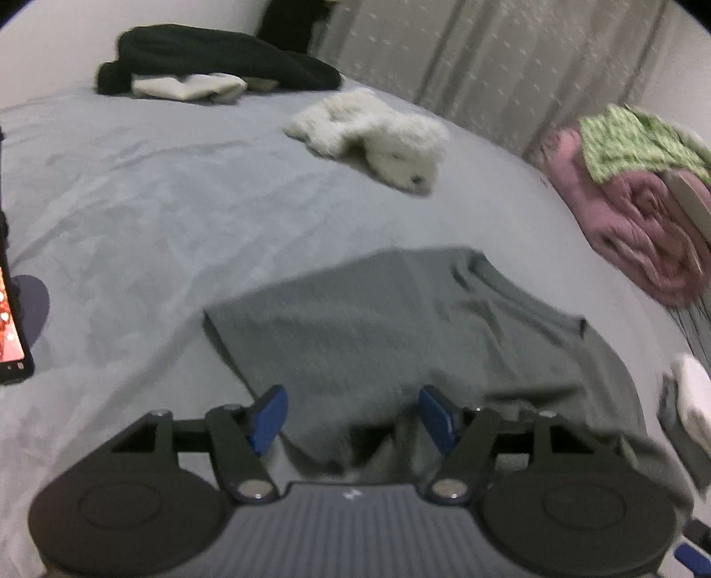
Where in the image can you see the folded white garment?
[693, 400]

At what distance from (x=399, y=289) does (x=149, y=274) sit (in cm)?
20.4

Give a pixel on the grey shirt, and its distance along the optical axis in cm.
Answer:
(400, 338), 22.1 cm

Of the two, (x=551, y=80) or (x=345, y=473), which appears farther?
(x=551, y=80)

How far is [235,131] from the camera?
438 mm

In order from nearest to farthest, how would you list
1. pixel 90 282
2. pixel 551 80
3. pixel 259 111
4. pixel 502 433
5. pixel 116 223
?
pixel 502 433 → pixel 90 282 → pixel 116 223 → pixel 259 111 → pixel 551 80

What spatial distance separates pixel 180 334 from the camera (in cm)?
19.5

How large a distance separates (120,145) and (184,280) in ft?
0.970

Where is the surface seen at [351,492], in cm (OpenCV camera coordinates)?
(0.0, 3.6, 6.1)

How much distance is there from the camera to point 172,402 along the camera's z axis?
0.165 meters

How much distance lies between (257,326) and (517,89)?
2276 millimetres

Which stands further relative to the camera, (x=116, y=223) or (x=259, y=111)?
(x=259, y=111)

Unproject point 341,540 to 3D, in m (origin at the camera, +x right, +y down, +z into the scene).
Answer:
(-0.002, 0.039, 0.048)

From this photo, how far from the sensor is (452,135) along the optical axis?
92.9cm

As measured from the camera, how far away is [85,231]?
21.8 cm

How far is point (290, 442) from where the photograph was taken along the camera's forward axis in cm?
17.3

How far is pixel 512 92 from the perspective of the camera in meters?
1.597

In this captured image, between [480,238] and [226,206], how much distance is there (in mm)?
336

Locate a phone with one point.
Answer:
[10,320]

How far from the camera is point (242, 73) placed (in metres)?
0.572
